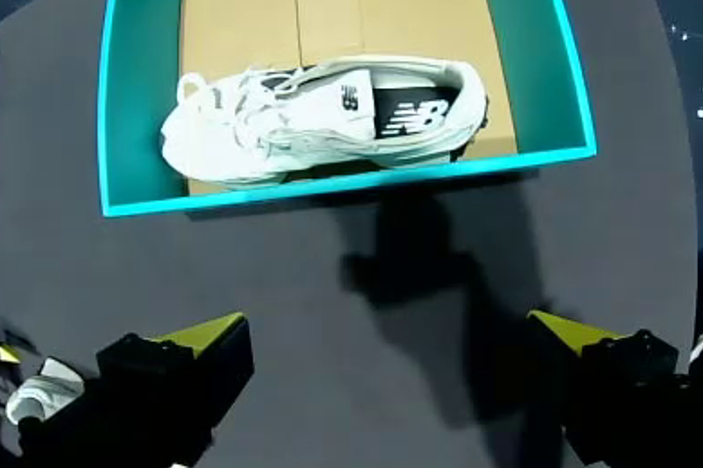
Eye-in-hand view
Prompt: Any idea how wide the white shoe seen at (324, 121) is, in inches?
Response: Approximately 3.1 in.

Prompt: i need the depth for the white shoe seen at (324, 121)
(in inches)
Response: Approximately 10.8 in.

